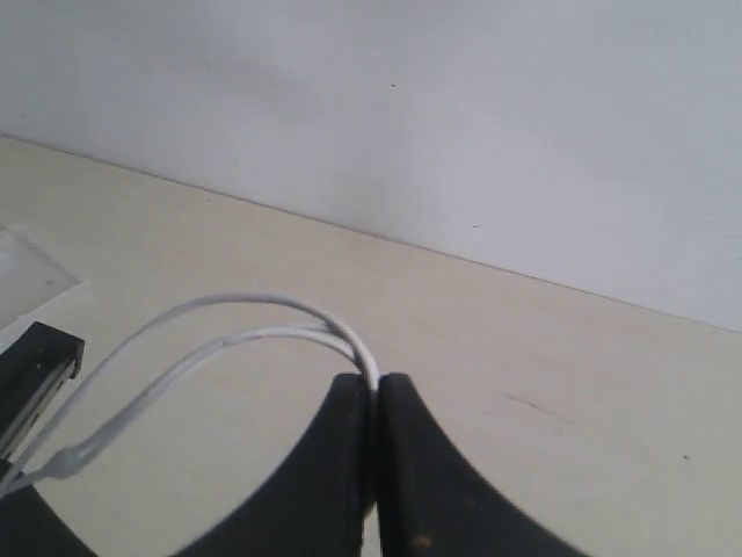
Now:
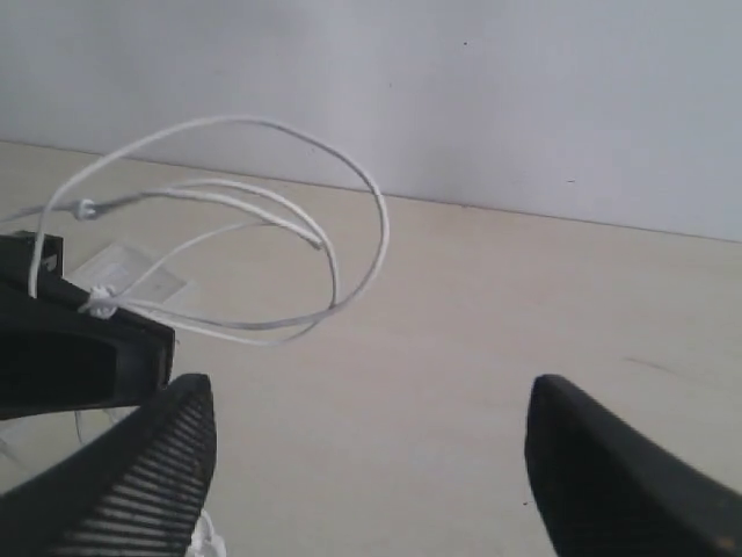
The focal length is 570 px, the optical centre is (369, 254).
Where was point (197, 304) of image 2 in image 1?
[92, 305]
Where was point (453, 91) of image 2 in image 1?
[379, 127]
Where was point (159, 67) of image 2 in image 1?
[83, 58]
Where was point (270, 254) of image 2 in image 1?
[178, 262]
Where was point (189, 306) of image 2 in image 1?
[83, 307]
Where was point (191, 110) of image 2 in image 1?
[112, 106]
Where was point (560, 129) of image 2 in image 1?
[471, 177]
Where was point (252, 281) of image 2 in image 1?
[155, 287]
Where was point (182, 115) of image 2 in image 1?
[101, 109]
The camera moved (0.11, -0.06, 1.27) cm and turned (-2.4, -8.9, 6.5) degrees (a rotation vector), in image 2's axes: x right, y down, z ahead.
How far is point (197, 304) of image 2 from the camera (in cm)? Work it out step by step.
Same point in image 1: (92, 305)
Lens distortion: small
Corrected for the turn = (92, 305) rotated by (2.4, 8.9, -6.5) degrees = (201, 303)
Parallax in x = 201 - 197 = 4 px, too small to triangulate
Depth by eye ≈ 52.9 cm
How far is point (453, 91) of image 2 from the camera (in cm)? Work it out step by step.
Same point in image 1: (379, 127)
Lens distortion: small
Corrected for the turn = (379, 127) rotated by (2.4, 8.9, -6.5) degrees = (453, 94)
Parallax in y = 94 - 91 = 3 px, too small to triangulate
Depth by eye ≈ 48.5 cm
